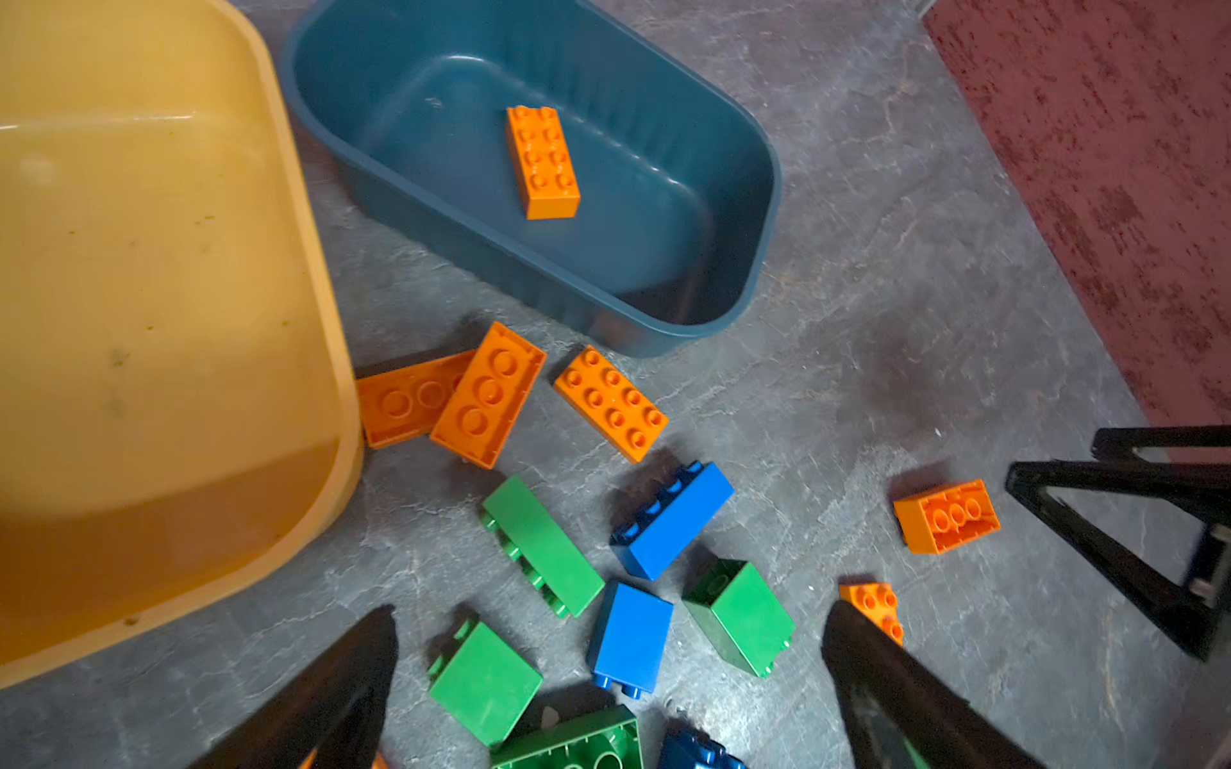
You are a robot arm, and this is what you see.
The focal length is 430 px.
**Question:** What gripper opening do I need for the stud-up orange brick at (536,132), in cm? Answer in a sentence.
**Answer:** From the image, the width of the stud-up orange brick at (536,132) is estimated at 3.5 cm.

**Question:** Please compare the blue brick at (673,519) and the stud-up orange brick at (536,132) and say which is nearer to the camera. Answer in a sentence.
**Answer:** Of the two, the blue brick at (673,519) and the stud-up orange brick at (536,132), the one nearest the camera is the blue brick.

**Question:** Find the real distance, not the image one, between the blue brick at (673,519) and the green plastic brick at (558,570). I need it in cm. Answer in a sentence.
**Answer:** Between the blue brick at (673,519) and the green plastic brick at (558,570), the distance is 6.1 cm.

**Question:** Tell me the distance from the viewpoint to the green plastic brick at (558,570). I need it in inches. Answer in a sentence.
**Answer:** The green plastic brick at (558,570) is at a depth of 7.6 in.

